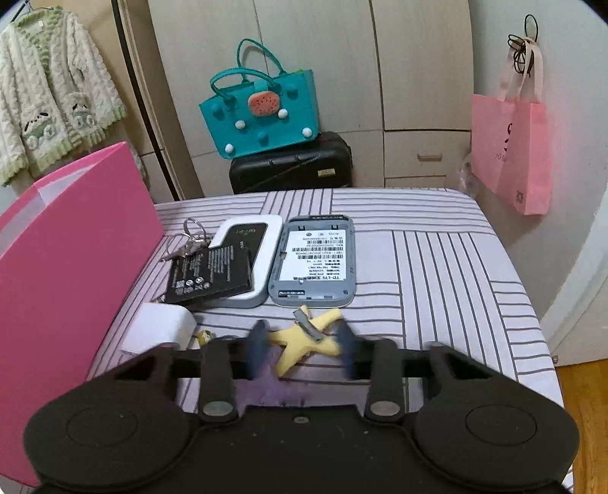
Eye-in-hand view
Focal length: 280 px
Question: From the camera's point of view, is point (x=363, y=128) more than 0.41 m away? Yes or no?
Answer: Yes

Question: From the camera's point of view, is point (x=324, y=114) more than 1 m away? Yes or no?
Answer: No

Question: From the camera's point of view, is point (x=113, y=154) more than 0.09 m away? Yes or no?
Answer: Yes

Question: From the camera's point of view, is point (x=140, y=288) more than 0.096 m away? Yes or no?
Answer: Yes

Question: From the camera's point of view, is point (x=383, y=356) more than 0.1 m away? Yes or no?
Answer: No

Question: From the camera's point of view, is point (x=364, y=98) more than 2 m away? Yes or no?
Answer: No

